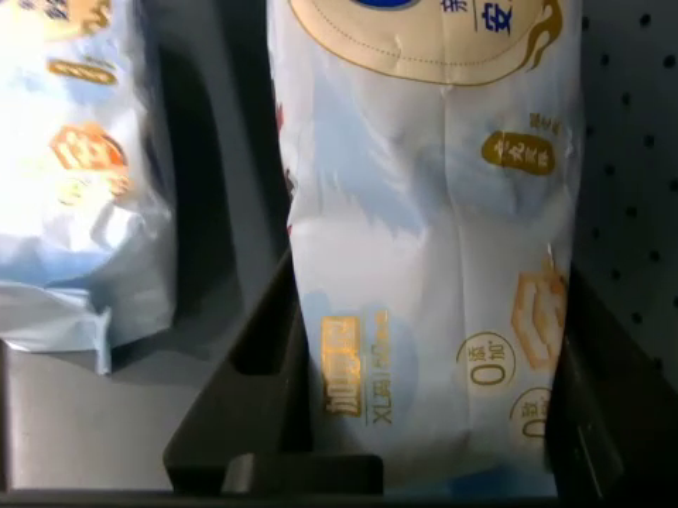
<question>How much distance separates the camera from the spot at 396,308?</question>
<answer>Estimated at 3.2 in.</answer>
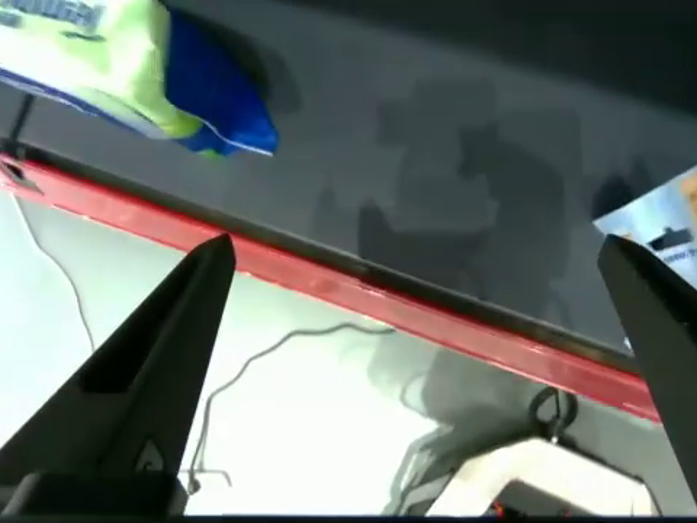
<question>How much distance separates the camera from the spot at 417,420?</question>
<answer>Estimated at 42.1 in.</answer>
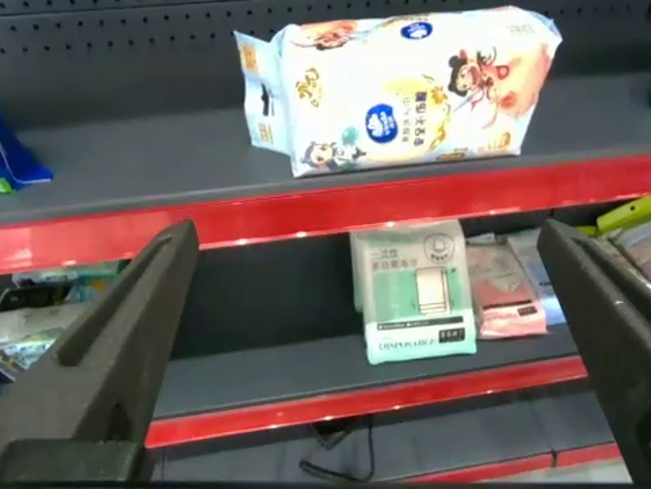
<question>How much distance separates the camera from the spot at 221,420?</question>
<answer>Estimated at 24.8 in.</answer>
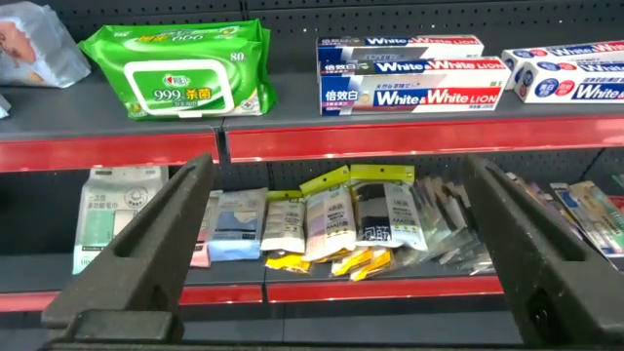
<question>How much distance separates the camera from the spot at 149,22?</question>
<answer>Estimated at 23.8 in.</answer>
